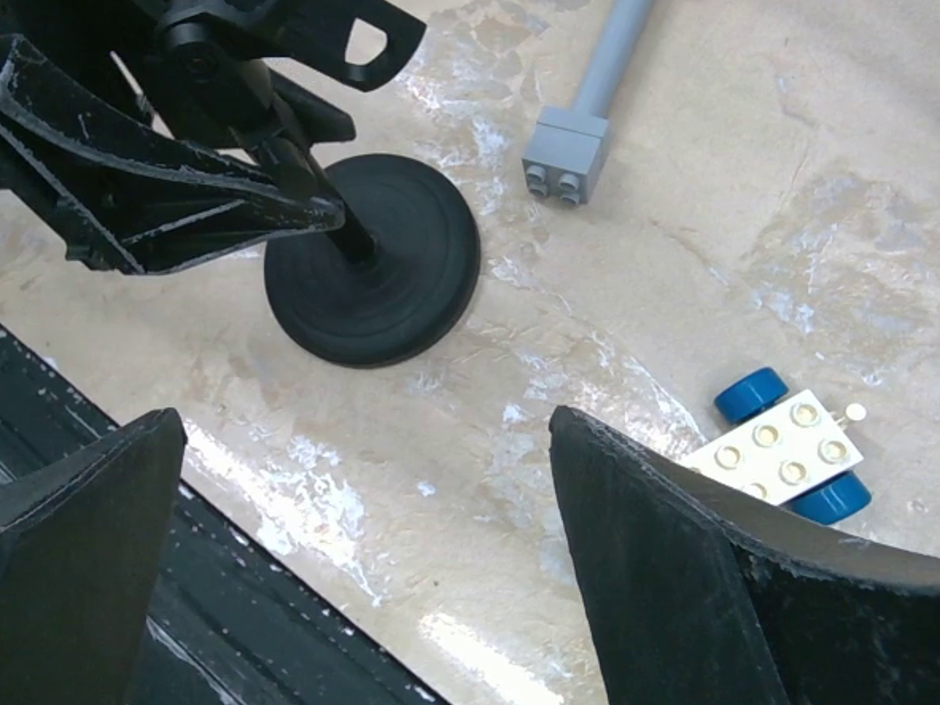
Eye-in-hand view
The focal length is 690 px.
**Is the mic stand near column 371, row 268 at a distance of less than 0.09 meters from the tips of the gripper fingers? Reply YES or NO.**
NO

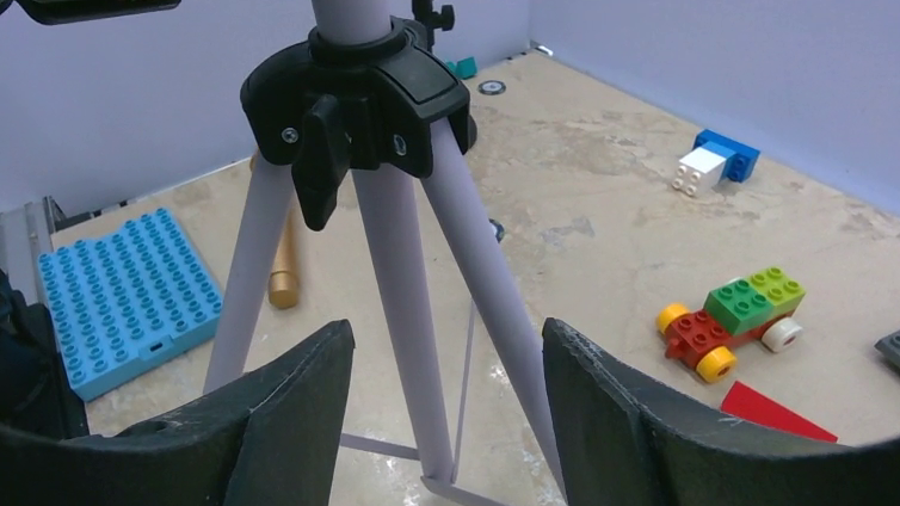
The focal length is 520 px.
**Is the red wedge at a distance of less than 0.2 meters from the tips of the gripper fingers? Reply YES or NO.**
NO

